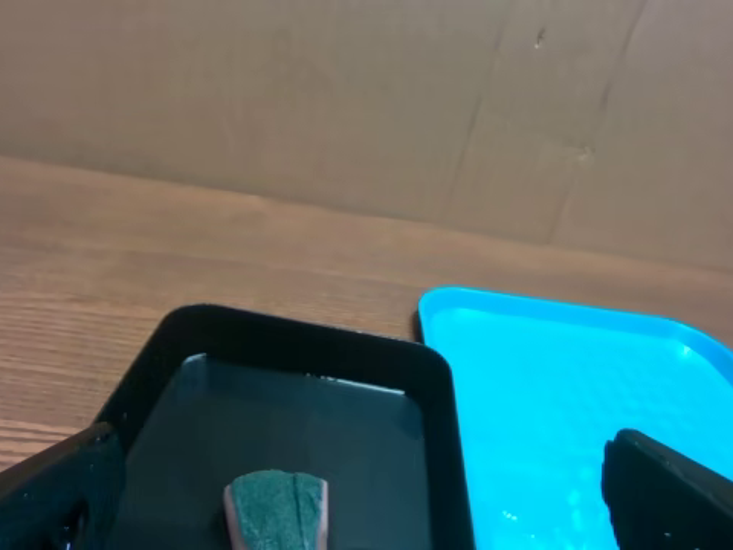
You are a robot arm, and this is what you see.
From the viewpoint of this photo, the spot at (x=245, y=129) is 22.8 inches away.
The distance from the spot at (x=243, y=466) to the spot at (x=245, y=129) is 16.5 inches.
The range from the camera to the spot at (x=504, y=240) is 25.2 inches.
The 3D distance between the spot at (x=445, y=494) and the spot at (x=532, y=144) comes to 18.0 inches.
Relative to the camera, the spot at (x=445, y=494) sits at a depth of 10.9 inches.
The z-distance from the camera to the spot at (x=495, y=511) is 11.1 inches.
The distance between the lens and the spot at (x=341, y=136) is 23.2 inches.
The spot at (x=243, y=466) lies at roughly 10.8 inches from the camera.
